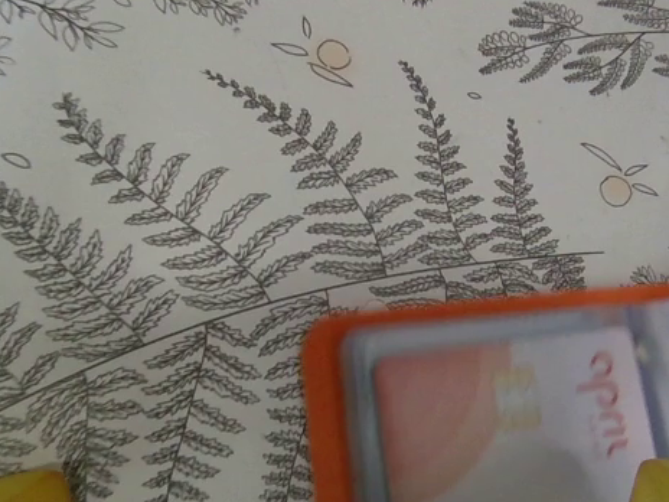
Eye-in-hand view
how far away is point x=237, y=165 from the camera in this shot
I need it in cm. Tell me briefly.
11.6 cm.
Estimate the distance from the camera to point x=372, y=472. I need it in cm. Tell me briefly.
10.6 cm, roughly.
what depth is point x=625, y=84 at
I need it in cm. Tell me briefly.
14.2 cm or so.
I want to know how far point x=460, y=230 is from the camera. I need it in cm. Answer in a sentence.
It's 12.3 cm away.
From the camera, how far is point x=61, y=499, in cm? Answer in a sentence.
I'd estimate 9.0 cm.
Distance of point x=84, y=293 from the lens, in cm? Tell me briefly.
Roughly 10.4 cm.
So how far is point x=84, y=293 from point x=237, y=165, in cm? Answer in a sentence.
They're about 3.9 cm apart.
What's the camera's distance to point x=421, y=434, in cm? Tell me briefly.
Around 10.9 cm.
